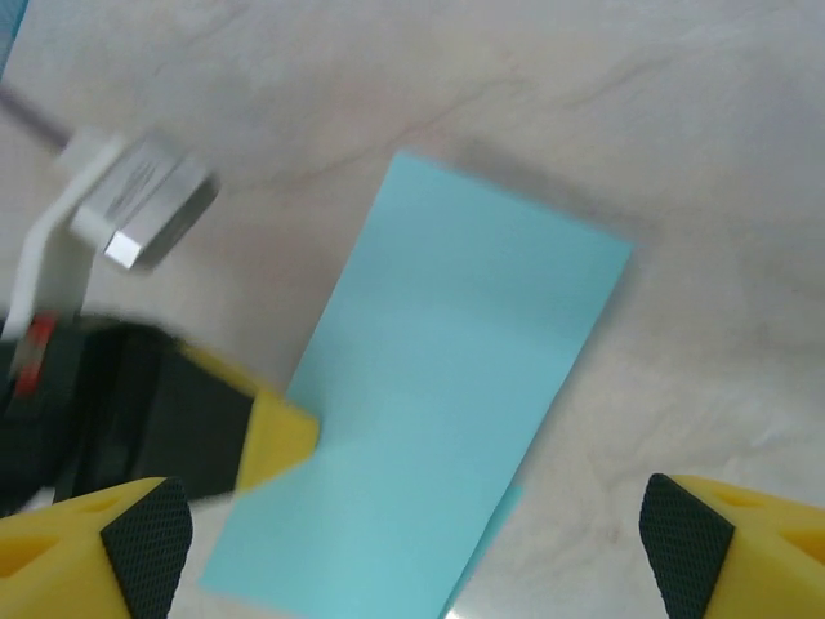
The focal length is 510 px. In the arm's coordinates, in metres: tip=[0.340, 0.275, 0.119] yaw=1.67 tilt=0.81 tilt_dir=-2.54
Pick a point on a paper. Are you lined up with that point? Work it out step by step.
Paper: at (438, 426)
Spot straight below the gripper: (544, 464)
Error right in the picture ≈ -0.038 m
Error up in the picture ≈ 0.014 m
Picture right, in the arm's axes = (cos(yaw), sin(yaw)) = (cos(1.67), sin(1.67)) = (-0.099, 0.995)
Picture up, in the arm's axes = (-sin(yaw), cos(yaw)) = (-0.995, -0.099)
Move = error right × picture right + error up × picture up = -0.038 × (-0.099, 0.995) + 0.014 × (-0.995, -0.099) = (-0.010, -0.039) m
Goal = tip + move = (0.340, 0.275) + (-0.010, -0.039) = (0.330, 0.236) m
Distance to move = √((-0.010)² + (-0.039)²) = 0.040 m
Lined up (within 0.02 m)? 0.040 ≥ 0.02, so no
